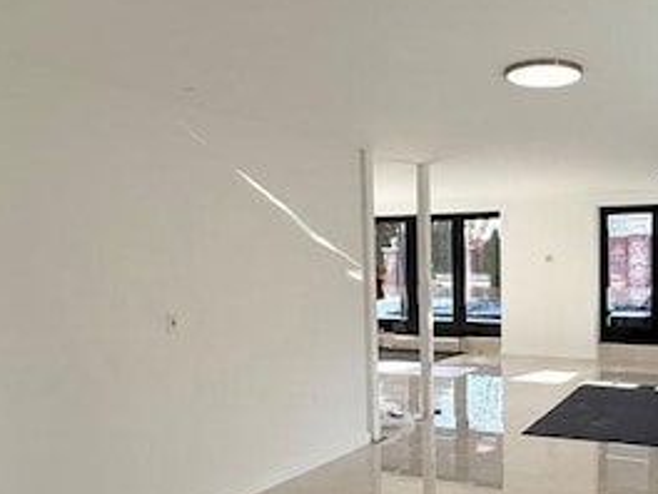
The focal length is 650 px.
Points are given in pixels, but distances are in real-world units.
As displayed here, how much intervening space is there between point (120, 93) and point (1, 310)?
117cm

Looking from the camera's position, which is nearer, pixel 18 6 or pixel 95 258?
pixel 18 6

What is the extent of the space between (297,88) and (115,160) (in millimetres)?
950

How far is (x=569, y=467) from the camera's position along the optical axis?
4.03 metres

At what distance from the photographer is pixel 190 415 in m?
3.87

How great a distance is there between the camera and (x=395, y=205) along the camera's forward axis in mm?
9861

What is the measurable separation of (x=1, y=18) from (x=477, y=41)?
66.0 inches

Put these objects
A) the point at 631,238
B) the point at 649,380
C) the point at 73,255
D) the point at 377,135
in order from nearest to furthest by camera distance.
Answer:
the point at 73,255
the point at 377,135
the point at 649,380
the point at 631,238

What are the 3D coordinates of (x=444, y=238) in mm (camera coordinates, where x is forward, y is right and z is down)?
(10356, 1924, -129)

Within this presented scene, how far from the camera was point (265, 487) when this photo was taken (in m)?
4.24

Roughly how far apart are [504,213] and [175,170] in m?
6.40

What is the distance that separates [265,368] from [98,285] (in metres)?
1.21

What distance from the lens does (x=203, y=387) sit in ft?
13.0

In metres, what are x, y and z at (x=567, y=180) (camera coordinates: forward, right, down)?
(6.75, 2.61, -0.73)

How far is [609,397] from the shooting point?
594 centimetres

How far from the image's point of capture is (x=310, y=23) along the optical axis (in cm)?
252

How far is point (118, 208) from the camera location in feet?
11.8

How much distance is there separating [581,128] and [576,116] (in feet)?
1.26

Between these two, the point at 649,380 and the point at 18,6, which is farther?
the point at 649,380

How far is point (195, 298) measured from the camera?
12.9 feet

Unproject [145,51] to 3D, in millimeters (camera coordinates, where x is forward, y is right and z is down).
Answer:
(2990, -668, -768)

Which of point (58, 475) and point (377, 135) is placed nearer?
point (58, 475)

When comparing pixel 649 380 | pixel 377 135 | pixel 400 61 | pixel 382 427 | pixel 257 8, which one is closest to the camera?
pixel 257 8
